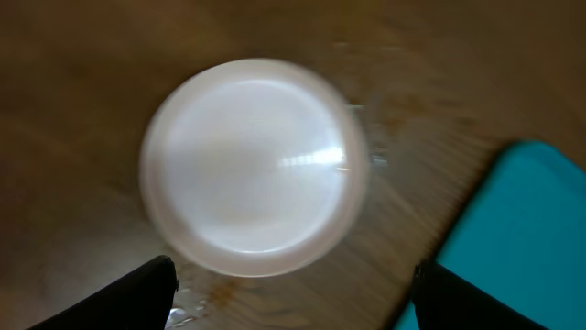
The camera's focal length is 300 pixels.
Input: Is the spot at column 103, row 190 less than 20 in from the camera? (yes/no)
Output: yes
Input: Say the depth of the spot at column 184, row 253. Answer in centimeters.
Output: approx. 26.6 cm
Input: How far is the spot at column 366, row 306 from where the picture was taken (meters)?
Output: approx. 0.304 m
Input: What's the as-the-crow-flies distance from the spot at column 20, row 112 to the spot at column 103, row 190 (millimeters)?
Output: approx. 86 mm
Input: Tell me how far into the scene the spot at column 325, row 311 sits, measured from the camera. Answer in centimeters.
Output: approx. 29.7 cm
